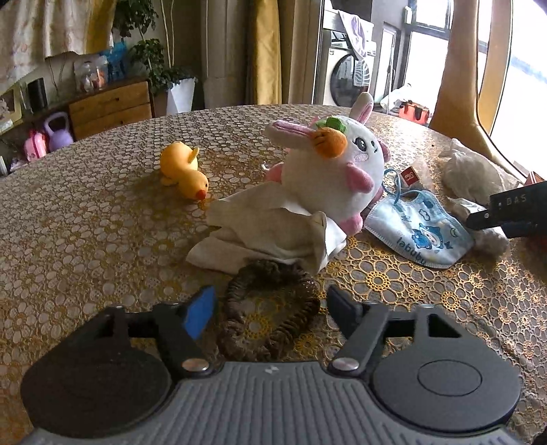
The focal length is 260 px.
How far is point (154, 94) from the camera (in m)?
1.283
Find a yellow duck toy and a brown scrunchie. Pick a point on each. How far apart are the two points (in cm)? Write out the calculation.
Yellow duck toy: pixel (177, 158), depth ≈ 25.6 cm
Brown scrunchie: pixel (263, 274), depth ≈ 16.8 cm
Gap across the image ≈ 14.2 cm
Depth gap = 25.6 − 16.8 = 8.8 cm
Total distance = √(gap across the image² + depth gap²) = √(14.2² + 8.8²) = 16.7 cm
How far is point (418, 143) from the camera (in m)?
0.438
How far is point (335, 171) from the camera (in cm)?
17.4
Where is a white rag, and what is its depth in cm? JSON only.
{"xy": [354, 25], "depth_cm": 137.9}
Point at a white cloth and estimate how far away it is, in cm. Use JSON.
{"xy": [261, 221], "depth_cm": 18.1}
